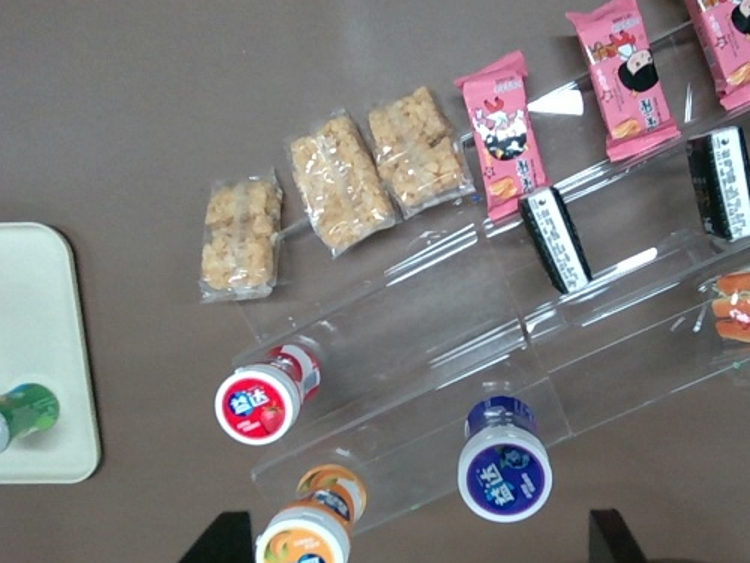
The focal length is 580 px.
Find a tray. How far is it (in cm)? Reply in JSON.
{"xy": [21, 302], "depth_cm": 56.9}
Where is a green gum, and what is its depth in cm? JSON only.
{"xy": [12, 419], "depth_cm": 52.7}
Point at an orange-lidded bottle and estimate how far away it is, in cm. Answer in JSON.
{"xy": [303, 547], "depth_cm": 34.8}
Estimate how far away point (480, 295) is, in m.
0.55
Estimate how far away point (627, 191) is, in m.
0.53
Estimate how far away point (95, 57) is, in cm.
52.6
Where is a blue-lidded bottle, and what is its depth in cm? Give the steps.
Pixel: (504, 469)
Edges: (458, 474), (544, 446)
Apparent size = sqrt((544 - 458)^2 + (474 - 446)^2) = 90 px
Actual size ≈ 5.2 cm
Depth = focal length * actual size / apparent size = 580 * 5.2 / 90 = 33.5 cm
